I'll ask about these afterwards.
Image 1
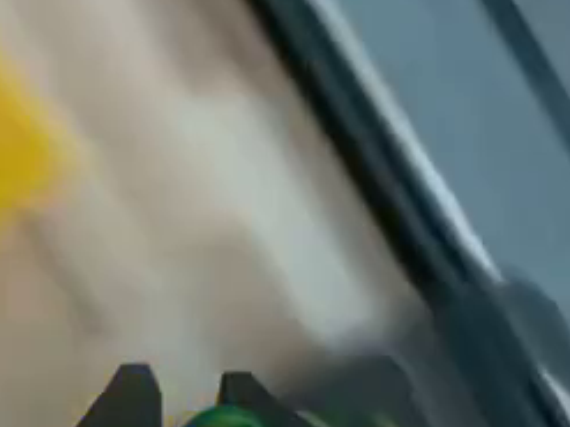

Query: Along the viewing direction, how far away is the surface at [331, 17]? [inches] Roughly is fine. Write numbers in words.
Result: fourteen inches
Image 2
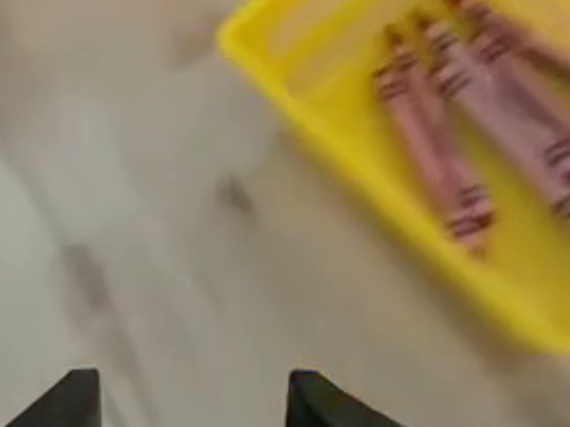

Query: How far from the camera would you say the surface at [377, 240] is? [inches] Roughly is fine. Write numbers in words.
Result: eleven inches
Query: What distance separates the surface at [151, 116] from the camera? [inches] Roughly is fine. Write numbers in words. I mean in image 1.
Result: twelve inches
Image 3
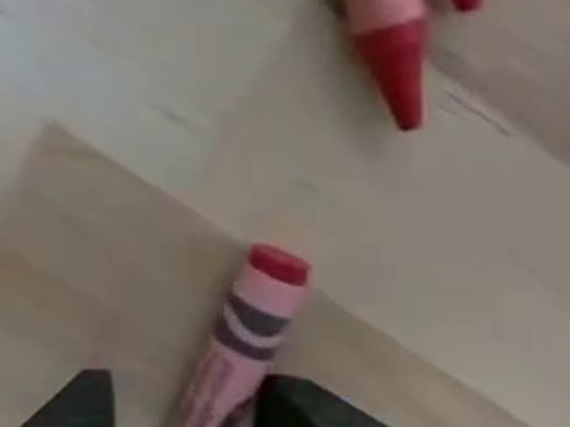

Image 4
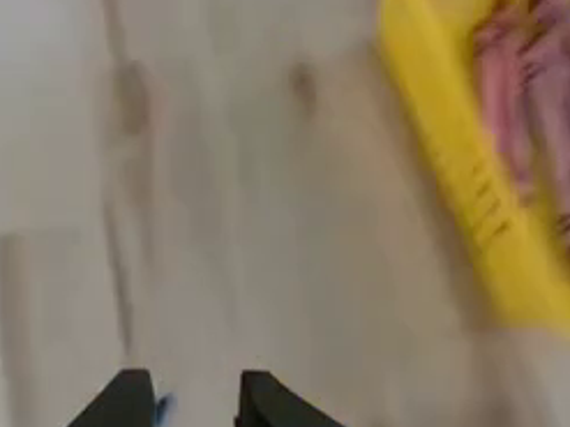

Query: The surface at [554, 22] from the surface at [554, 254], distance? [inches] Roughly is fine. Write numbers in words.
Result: four inches
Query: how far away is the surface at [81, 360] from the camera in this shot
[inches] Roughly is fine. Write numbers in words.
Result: ten inches
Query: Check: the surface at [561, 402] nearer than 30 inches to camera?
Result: yes
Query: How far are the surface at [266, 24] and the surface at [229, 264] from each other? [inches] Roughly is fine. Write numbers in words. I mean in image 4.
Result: four inches
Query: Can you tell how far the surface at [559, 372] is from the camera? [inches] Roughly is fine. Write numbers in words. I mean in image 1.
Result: ten inches
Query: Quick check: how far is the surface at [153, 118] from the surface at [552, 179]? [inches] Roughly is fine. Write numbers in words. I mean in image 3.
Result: two inches
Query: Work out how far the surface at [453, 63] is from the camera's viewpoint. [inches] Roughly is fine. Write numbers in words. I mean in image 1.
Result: sixty-one inches
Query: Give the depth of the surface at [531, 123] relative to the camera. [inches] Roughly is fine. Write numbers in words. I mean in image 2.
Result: eleven inches
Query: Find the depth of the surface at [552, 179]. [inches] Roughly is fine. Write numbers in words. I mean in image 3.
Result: four inches
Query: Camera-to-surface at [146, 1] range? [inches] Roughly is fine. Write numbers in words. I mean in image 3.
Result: four inches
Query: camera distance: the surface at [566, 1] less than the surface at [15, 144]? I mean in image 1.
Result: no
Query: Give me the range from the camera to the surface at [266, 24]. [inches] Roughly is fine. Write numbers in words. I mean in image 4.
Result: twelve inches
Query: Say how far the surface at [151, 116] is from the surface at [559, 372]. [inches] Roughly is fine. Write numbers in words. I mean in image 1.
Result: seven inches
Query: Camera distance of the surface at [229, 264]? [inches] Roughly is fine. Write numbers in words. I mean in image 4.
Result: eleven inches
